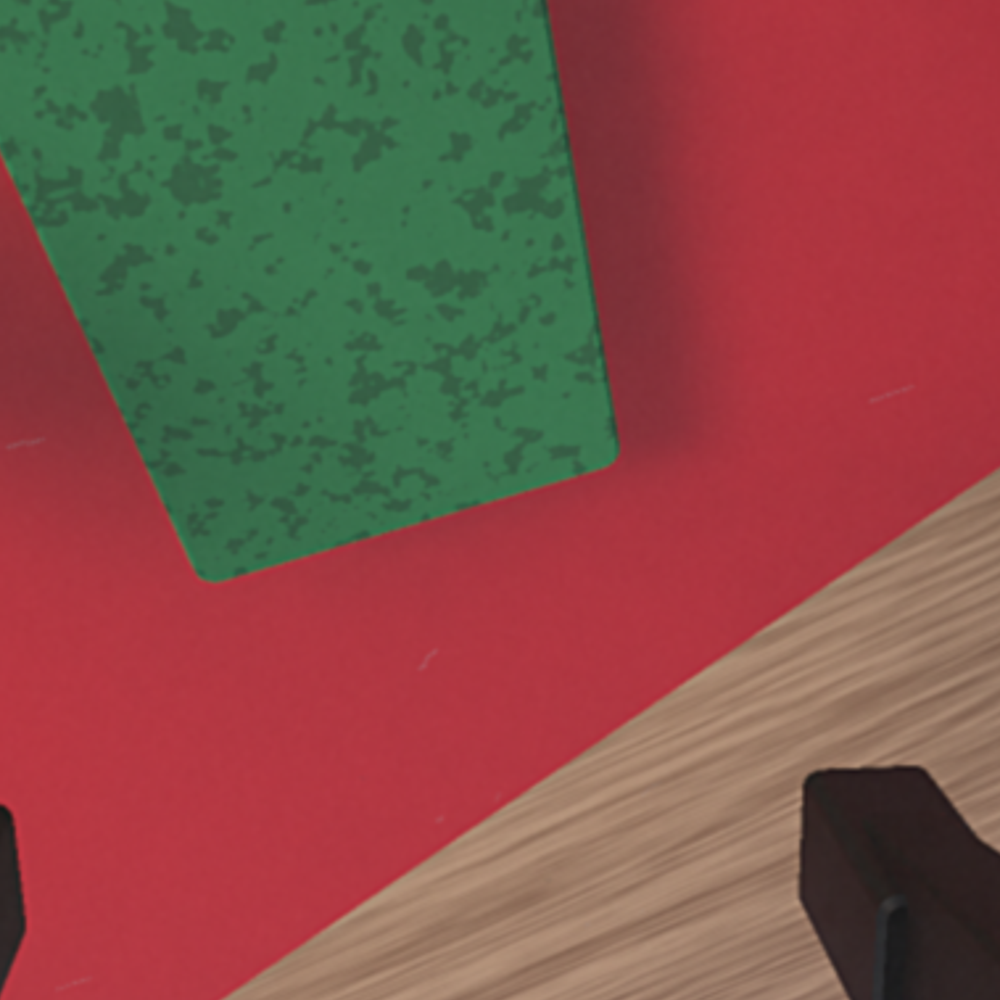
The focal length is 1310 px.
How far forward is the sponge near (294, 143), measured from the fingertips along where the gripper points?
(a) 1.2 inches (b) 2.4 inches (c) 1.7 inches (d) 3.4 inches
d
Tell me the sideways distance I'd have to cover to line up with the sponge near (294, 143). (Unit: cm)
1.4 centimetres left
